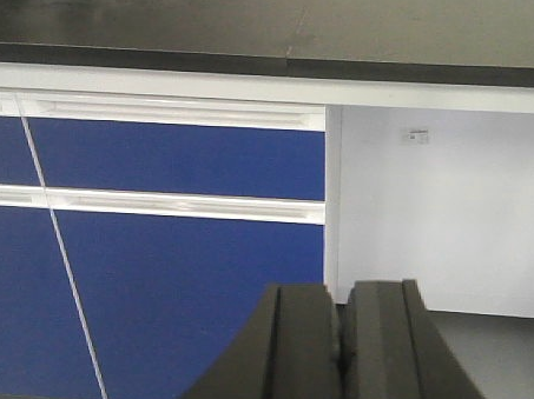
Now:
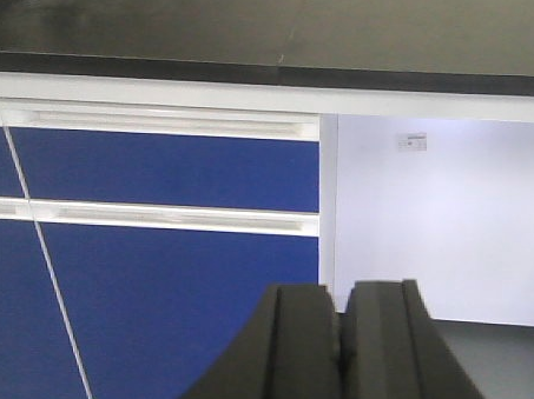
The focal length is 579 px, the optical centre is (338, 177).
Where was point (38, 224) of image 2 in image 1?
[53, 211]
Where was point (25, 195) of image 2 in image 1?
[41, 184]
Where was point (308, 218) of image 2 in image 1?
[313, 206]
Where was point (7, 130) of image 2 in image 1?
[24, 120]
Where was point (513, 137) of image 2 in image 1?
[513, 130]
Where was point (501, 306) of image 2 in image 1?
[501, 298]
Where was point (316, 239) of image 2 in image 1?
[321, 227]
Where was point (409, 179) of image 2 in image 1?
[411, 172]
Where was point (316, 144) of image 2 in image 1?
[322, 134]
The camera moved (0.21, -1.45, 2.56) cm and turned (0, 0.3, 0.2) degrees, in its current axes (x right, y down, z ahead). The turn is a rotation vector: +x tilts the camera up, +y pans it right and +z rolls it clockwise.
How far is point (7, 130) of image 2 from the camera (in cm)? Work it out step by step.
Same point in image 1: (24, 120)
Lens distortion: small
Corrected for the turn = (24, 120) rotated by (0, -0.3, -0.2) degrees = (20, 121)
Shift in x = 20 - 7 = 13 px
Pixels from centre = 20 - 338 = -318 px
Depth = (focal length * move right - pixels from centre * move ahead) / shift = (579 * 0.21 - (-318) * 2.56) / 13 = (121.59 - (-814.08)) / 13 = 935.67 / 13 = 72.0 cm
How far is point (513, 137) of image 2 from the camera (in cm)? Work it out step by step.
Same point in image 1: (513, 130)
Lens distortion: small
Corrected for the turn = (513, 130) rotated by (0, -0.3, -0.2) degrees = (510, 129)
Shift in y = 129 - 137 = -8 px, too small to triangulate
Depth by eye ~ 102.4 cm
